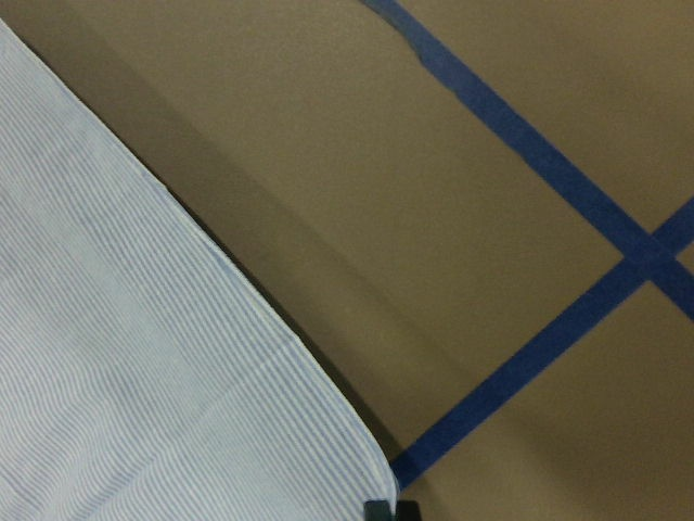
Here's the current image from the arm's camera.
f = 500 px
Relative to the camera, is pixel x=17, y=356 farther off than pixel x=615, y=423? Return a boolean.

true

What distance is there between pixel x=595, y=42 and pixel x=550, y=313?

91 millimetres

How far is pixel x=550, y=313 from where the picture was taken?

169 millimetres

